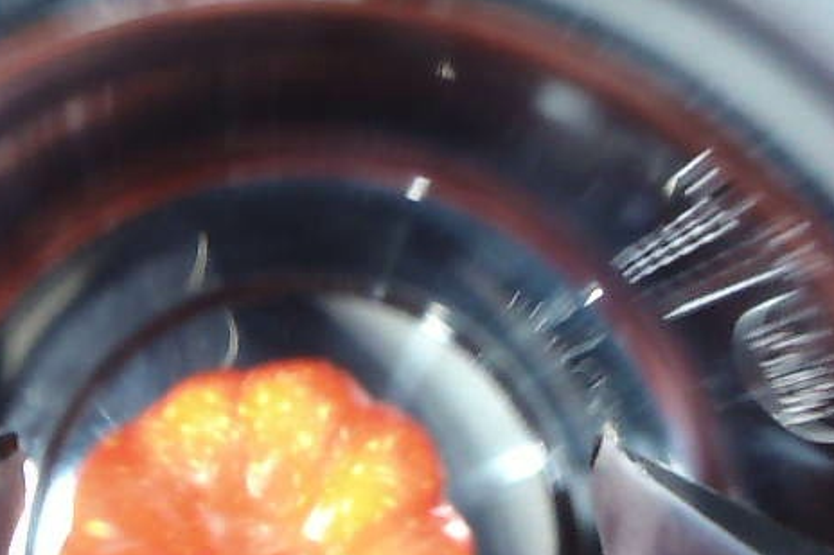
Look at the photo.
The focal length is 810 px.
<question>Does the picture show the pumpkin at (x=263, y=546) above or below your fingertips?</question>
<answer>below</answer>
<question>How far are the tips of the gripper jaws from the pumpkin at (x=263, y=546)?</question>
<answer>0.017 m</answer>
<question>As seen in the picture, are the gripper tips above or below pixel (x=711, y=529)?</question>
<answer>above</answer>
